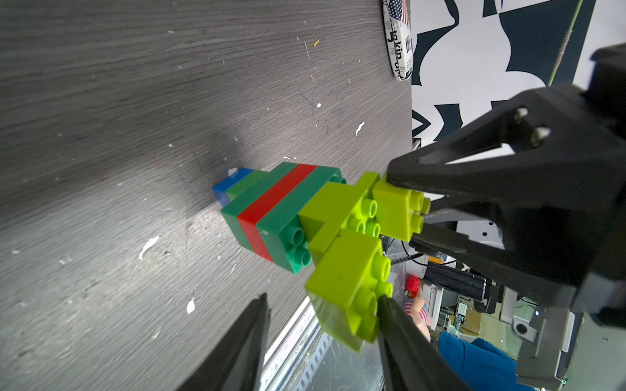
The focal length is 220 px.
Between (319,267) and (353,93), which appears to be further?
(353,93)

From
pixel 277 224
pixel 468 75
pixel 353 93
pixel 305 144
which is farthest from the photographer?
pixel 468 75

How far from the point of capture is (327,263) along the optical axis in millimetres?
81

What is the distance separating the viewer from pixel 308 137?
0.854 feet

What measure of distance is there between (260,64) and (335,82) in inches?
4.82

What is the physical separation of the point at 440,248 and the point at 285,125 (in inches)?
6.93

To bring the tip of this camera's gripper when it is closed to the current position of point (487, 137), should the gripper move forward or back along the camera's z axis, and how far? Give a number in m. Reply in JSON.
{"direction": "forward", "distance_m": 0.019}

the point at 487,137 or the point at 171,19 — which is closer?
the point at 487,137

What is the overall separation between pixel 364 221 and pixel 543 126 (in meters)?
0.085

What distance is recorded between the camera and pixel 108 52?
0.394 ft

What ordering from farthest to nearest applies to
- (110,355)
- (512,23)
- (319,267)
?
(512,23)
(110,355)
(319,267)

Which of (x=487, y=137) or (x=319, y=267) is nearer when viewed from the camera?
(x=319, y=267)

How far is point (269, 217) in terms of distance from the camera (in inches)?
4.62

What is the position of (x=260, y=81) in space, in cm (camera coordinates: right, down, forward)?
(-5.3, -9.1, 19.8)

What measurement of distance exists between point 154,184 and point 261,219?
3.30 inches

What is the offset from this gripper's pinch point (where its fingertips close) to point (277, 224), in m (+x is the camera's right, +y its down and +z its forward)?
(-0.021, -0.033, 0.015)

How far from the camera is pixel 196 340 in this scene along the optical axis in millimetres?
181

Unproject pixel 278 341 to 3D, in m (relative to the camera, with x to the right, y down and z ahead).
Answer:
(-0.049, 0.174, 0.265)

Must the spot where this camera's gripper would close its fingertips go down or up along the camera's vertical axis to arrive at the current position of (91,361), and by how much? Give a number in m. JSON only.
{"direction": "down", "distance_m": 0.046}

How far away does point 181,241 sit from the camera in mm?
162

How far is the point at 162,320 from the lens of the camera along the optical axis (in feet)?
0.519

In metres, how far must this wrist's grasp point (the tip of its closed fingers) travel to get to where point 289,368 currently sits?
0.262

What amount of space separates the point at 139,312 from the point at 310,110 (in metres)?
0.228

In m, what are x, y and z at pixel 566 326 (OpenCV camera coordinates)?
(0.521, 0.274, 0.459)

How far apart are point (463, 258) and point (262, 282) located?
0.189 metres

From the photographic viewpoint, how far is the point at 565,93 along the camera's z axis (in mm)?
99

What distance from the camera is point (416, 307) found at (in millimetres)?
642
